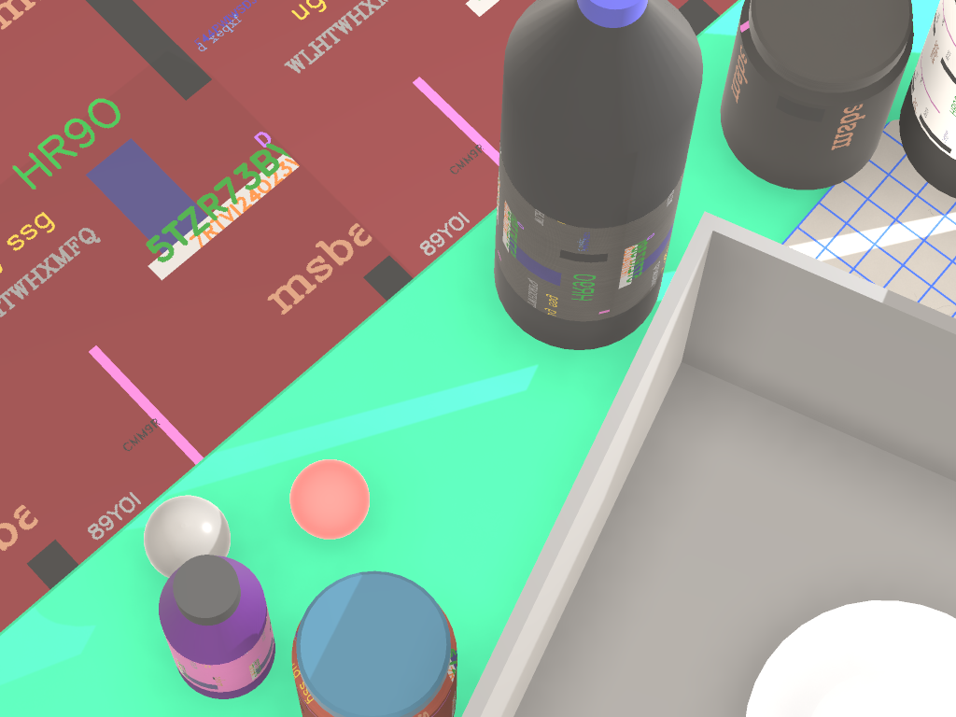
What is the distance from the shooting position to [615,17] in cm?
108.3

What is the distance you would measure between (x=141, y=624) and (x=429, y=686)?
0.19 meters

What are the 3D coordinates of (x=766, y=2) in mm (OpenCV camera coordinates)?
(142, -175, 1287)

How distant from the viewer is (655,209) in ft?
3.99

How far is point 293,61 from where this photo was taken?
2.33 m

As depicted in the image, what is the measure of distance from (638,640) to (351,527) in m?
0.15

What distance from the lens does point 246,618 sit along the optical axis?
3.969 ft

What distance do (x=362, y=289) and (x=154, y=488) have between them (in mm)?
249

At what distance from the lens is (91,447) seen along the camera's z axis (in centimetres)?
220.0

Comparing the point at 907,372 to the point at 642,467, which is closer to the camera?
the point at 907,372

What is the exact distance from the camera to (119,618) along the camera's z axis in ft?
4.27

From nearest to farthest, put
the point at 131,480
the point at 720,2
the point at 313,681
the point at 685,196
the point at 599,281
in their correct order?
the point at 313,681 → the point at 599,281 → the point at 685,196 → the point at 131,480 → the point at 720,2

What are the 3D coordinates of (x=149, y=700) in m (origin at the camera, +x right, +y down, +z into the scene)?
(-0.161, 0.168, 1.286)

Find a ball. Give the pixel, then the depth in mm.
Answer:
(330,499), 1284 mm

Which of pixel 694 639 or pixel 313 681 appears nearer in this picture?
pixel 313 681

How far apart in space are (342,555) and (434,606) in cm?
12.9

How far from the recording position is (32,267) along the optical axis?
225.8 cm

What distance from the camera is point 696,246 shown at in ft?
3.91
